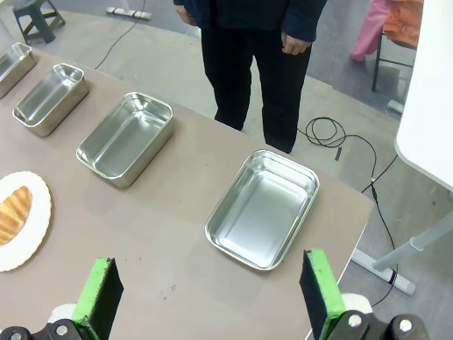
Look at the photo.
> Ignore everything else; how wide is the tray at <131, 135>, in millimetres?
189
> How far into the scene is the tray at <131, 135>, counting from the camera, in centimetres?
63.8
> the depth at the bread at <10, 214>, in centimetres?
55.4
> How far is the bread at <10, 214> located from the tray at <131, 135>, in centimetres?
29.9
